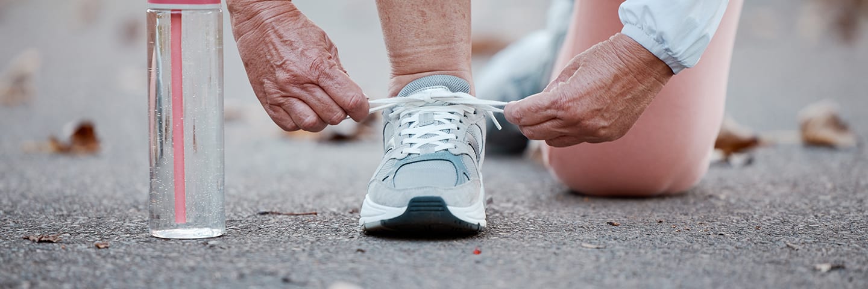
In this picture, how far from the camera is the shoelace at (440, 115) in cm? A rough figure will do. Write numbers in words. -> One hundred eighteen centimetres.
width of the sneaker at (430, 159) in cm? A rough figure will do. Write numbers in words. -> Nine centimetres.
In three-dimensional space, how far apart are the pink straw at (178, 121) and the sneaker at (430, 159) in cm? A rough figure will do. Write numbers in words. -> Twenty-two centimetres.
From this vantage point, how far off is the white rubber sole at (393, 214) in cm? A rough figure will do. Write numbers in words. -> One hundred nine centimetres.
